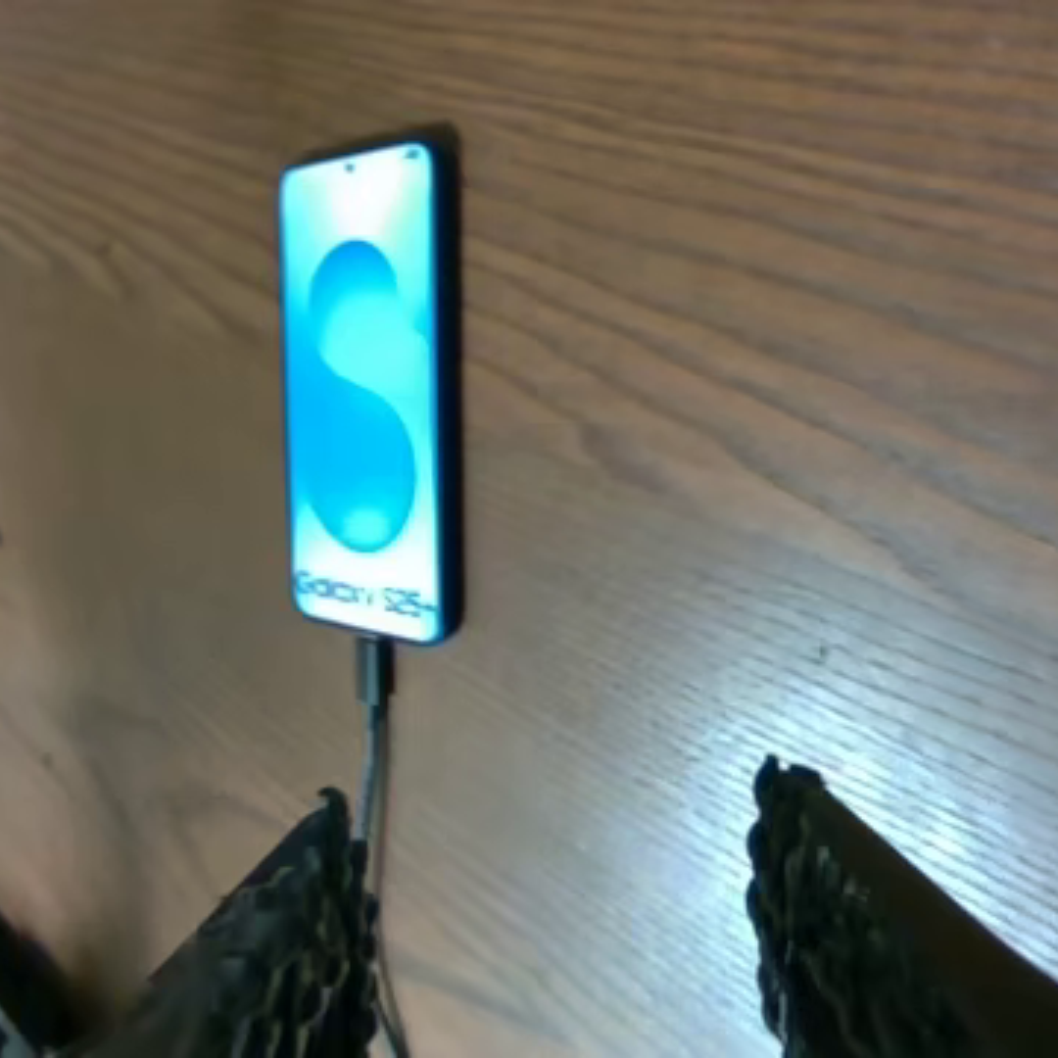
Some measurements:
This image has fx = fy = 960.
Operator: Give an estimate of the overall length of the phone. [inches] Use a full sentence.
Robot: The length of the phone is about 6.2 inches.
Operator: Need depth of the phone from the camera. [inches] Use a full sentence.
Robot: In this image, the depth of the phone is roughly 11.8 inches.
